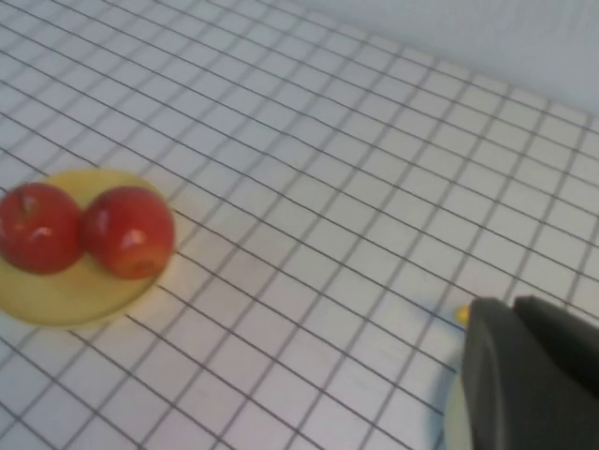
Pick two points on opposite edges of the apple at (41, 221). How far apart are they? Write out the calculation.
True size ≈ 8.5 cm
Endpoints: (41, 183), (41, 274)
Size in pixels = 274 − 183 = 91 px
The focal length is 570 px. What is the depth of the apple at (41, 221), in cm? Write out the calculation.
Distance = focal length × true size ÷ size in pixels = 570 × 8.5 ÷ 91 = 53.2 cm
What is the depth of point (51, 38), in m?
0.82
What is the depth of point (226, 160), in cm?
67.2
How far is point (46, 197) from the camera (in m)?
0.53
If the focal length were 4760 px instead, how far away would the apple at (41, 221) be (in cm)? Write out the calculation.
Distance = focal length × true size ÷ size in pixels = 4760 × 8.5 ÷ 91 = 444.6 cm
